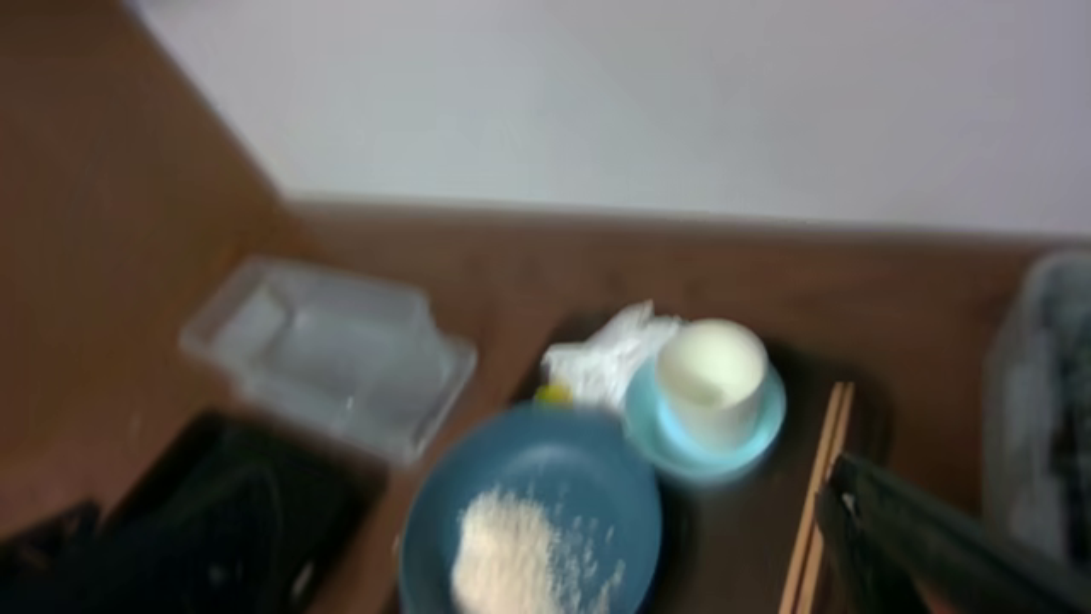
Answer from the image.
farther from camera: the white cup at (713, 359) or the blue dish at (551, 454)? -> the blue dish
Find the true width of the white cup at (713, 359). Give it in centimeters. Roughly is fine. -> around 7 cm
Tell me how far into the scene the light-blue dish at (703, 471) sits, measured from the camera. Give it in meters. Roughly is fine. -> around 0.39 m
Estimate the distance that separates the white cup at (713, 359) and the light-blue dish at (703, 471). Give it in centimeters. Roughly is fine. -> around 8 cm
